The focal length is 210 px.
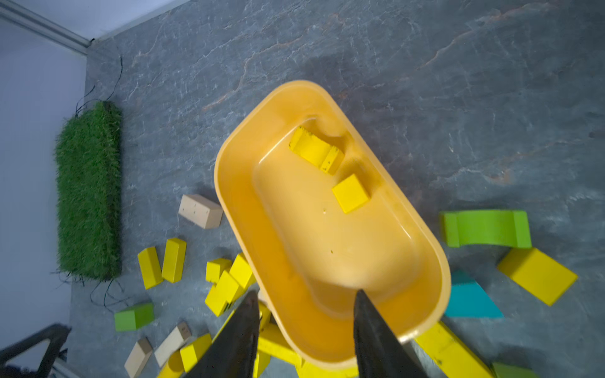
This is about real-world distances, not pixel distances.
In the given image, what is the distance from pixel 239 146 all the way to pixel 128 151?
325 mm

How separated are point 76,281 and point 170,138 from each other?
40.3cm

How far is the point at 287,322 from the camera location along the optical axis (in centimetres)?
21.1

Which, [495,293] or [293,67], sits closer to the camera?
[495,293]

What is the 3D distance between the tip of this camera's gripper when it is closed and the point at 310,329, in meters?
0.15

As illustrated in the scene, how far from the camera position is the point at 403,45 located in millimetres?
240

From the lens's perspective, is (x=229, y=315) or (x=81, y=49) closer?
(x=229, y=315)

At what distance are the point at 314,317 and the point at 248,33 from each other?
14.86 inches

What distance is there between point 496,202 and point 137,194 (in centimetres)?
54.7

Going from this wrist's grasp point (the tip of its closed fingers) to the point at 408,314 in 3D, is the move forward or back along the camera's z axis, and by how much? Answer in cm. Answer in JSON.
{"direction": "forward", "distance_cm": 9.3}

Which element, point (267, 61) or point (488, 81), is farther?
point (267, 61)

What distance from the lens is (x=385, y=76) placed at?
0.805 feet

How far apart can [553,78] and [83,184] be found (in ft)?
2.39

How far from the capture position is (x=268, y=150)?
289mm

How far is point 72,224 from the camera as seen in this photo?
447mm

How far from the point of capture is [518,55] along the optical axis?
201mm

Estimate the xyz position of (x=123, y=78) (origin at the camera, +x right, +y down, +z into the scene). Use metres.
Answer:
(-0.382, -0.207, 0.447)

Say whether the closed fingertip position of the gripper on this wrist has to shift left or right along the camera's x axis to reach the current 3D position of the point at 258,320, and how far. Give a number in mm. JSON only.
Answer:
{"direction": "left", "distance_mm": 22}

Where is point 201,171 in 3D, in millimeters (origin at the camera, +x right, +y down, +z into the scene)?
(-168, -20, 347)

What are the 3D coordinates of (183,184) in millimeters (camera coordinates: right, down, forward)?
(-206, 0, 362)

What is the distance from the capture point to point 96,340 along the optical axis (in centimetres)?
44.0

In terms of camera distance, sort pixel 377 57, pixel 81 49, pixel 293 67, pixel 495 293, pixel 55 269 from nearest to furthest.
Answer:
1. pixel 495 293
2. pixel 377 57
3. pixel 293 67
4. pixel 55 269
5. pixel 81 49

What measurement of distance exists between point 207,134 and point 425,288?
34.9 centimetres

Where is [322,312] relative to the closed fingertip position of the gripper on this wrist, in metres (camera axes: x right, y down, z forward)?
(0.021, 0.091, 0.154)

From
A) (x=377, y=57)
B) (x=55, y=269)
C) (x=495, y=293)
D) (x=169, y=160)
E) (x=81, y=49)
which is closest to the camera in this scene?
(x=495, y=293)

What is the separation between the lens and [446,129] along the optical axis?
0.722ft

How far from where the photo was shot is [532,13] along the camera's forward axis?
199 millimetres
